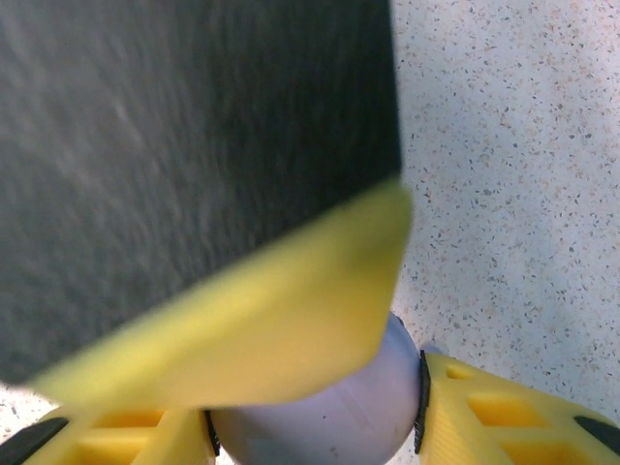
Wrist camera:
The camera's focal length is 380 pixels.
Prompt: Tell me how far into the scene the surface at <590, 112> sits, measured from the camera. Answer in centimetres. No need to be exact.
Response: 25

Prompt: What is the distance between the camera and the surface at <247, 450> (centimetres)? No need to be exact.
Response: 8

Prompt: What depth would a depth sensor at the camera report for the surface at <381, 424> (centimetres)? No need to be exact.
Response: 8

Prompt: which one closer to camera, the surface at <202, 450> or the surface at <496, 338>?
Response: surface at <202, 450>

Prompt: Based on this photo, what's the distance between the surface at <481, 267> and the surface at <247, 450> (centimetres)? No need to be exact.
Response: 19

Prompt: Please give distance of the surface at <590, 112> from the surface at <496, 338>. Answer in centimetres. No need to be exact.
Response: 17

